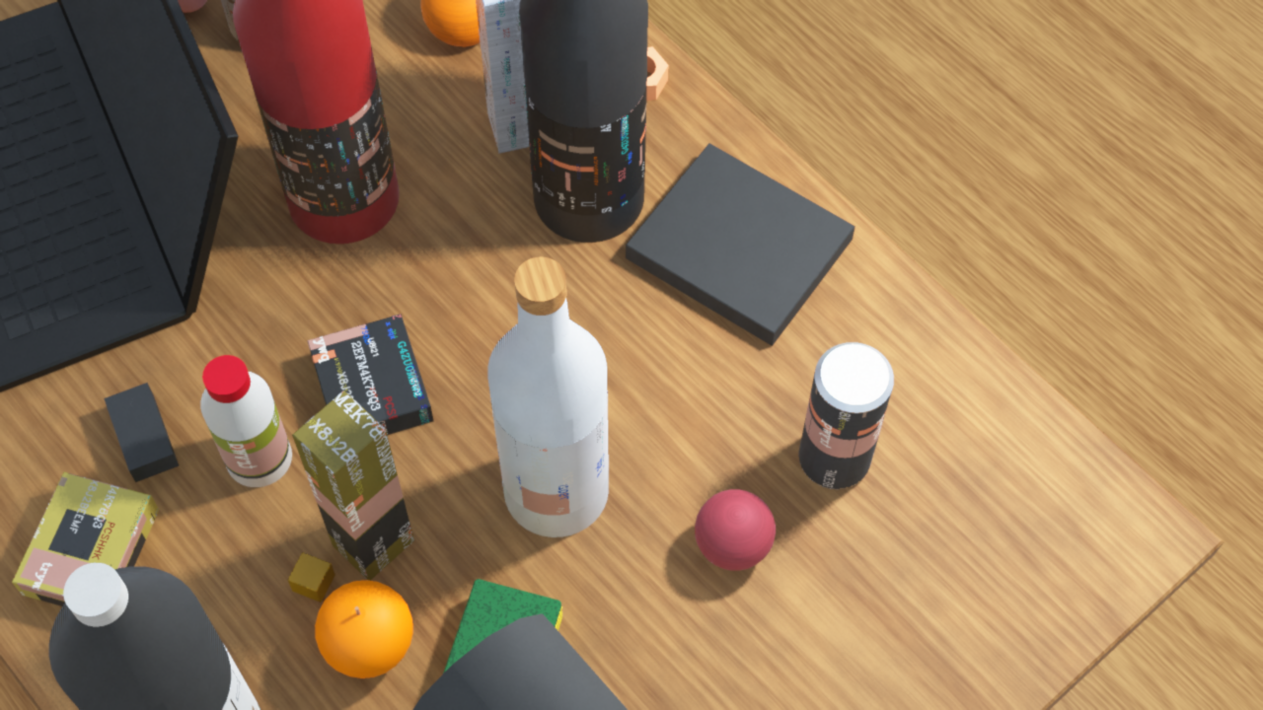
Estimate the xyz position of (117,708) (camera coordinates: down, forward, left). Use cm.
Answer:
(19.5, 102.0, 28.3)

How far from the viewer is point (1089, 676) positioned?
212.8 centimetres

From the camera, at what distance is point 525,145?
1478 millimetres

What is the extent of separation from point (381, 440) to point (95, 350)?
1.089ft

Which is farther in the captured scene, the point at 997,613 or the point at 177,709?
the point at 997,613

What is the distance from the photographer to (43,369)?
54.10 inches

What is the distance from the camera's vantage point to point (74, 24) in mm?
1503

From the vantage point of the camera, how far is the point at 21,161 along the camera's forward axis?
4.783 feet

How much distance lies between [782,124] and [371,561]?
1.342 meters

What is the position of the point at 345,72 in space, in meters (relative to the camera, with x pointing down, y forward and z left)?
(-0.193, 1.264, 0.195)

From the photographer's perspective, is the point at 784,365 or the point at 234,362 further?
the point at 784,365

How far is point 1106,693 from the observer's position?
2.118 m

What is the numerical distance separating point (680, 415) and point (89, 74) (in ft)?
1.842

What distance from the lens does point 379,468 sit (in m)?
1.192

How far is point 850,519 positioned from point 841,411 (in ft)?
0.430

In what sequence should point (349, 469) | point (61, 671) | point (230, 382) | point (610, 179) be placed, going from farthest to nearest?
point (610, 179), point (230, 382), point (349, 469), point (61, 671)

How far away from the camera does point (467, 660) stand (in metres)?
0.700
